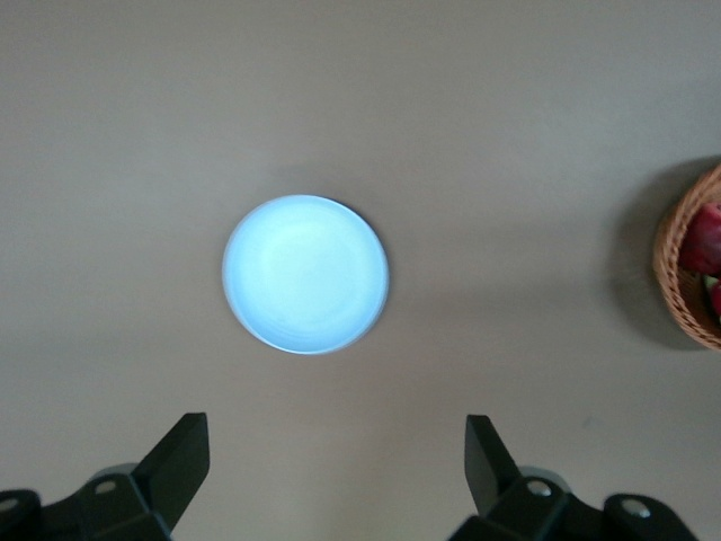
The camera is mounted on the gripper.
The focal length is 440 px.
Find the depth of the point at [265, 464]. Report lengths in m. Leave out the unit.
0.612
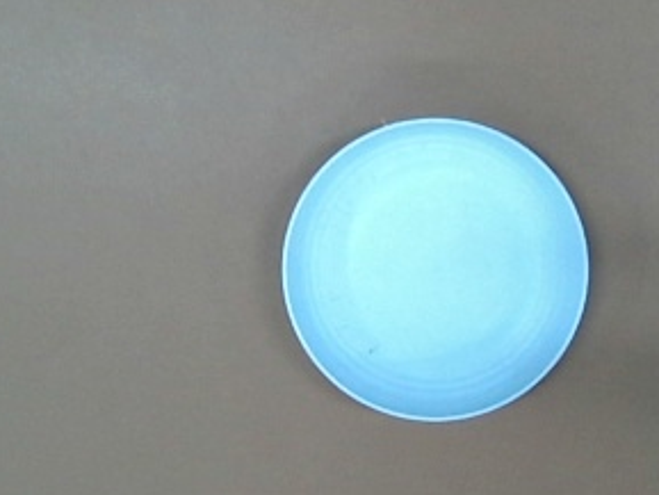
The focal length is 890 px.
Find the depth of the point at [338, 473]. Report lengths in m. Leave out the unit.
0.621
